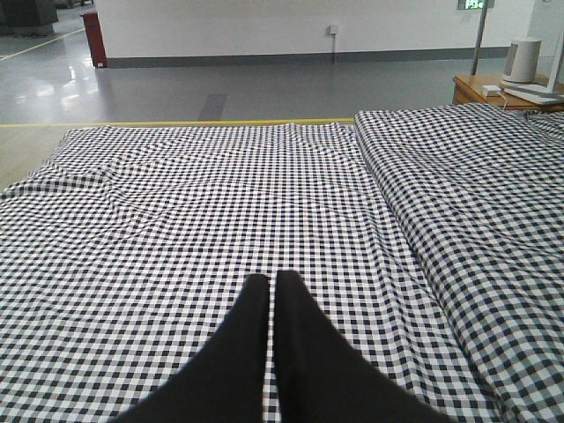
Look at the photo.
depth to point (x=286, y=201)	1056 millimeters
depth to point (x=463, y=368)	620 millimeters
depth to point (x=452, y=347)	652 millimeters
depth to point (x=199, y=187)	1135 millimeters
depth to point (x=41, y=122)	3242 millimeters
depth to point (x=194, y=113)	3269 millimeters
